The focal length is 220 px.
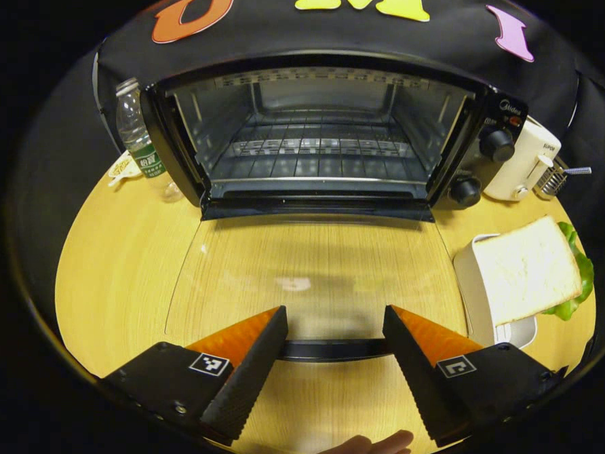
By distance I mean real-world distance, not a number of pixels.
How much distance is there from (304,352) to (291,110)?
1.205 ft

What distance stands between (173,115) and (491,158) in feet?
0.880

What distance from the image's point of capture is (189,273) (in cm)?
21.7

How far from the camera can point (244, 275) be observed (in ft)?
0.692

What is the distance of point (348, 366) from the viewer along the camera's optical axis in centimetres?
14.9

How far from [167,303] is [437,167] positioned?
0.321 meters

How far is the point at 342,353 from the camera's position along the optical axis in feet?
0.408

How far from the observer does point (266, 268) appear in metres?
0.213

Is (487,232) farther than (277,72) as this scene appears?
Yes

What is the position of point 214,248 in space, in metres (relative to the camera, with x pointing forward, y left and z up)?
(0.234, 0.101, -0.028)

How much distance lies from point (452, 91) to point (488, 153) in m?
0.064

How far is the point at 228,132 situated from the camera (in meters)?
0.253

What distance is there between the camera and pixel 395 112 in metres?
0.270

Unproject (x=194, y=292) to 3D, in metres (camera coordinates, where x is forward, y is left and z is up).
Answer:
(0.202, 0.117, -0.078)

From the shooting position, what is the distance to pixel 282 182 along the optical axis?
0.231 m

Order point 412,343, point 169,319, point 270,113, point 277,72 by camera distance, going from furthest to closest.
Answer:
point 270,113
point 169,319
point 277,72
point 412,343

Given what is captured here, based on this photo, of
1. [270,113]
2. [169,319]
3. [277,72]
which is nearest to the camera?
[277,72]

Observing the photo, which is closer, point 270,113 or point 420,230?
point 420,230

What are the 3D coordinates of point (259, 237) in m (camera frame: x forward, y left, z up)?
(0.237, 0.048, -0.013)

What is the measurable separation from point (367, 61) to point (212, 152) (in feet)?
0.640

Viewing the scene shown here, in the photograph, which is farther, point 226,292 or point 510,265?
point 226,292

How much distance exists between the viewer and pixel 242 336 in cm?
10.8

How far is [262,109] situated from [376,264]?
1.057 ft
